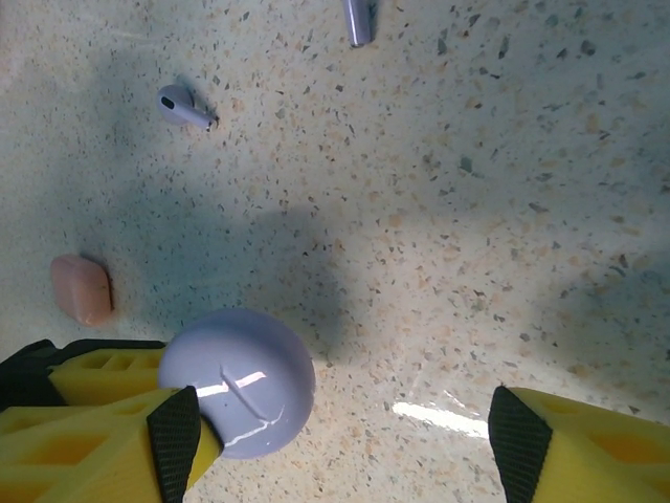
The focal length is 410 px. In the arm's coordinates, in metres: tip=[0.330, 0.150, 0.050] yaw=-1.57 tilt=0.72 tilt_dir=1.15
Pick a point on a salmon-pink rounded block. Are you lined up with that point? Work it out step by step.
Salmon-pink rounded block: pixel (82, 288)
Going straight down, the gripper lands at: (428, 348)
Offset right in the picture ≈ -0.231 m
Offset up in the picture ≈ -0.015 m, after correcting for the viewing angle (in raw pixels, the point is above the landing spot)
Picture right, in the arm's axes = (cos(yaw), sin(yaw)) = (cos(-1.57), sin(-1.57)) = (0.001, -1.000)
Picture up, in the arm's axes = (-sin(yaw), cos(yaw)) = (1.000, 0.001)
Move = offset right * picture right + offset up * picture up = -0.231 * (0.001, -1.000) + (-0.015) * (1.000, 0.001) = (-0.015, 0.231) m
Goal = tip + move = (0.330, 0.150) + (-0.015, 0.231) = (0.315, 0.381) m
Length of the move = sqrt((-0.015)^2 + 0.231^2) = 0.231 m
Lined up (within 0.02 m)? 0.231 >= 0.02, so no
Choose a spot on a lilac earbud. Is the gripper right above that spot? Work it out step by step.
Lilac earbud: pixel (184, 105)
Going straight down, the gripper lands at: (428, 348)
Offset right in the picture ≈ -0.105 m
Offset up in the picture ≈ 0.082 m
Picture right, in the arm's axes = (cos(yaw), sin(yaw)) = (cos(-1.57), sin(-1.57)) = (0.001, -1.000)
Picture up, in the arm's axes = (-sin(yaw), cos(yaw)) = (1.000, 0.001)
Move = offset right * picture right + offset up * picture up = -0.105 * (0.001, -1.000) + 0.082 * (1.000, 0.001) = (0.082, 0.105) m
Goal = tip + move = (0.330, 0.150) + (0.082, 0.105) = (0.412, 0.255) m
Length of the move = sqrt(0.082^2 + 0.105^2) = 0.133 m
Lined up (within 0.02 m)? 0.133 >= 0.02, so no
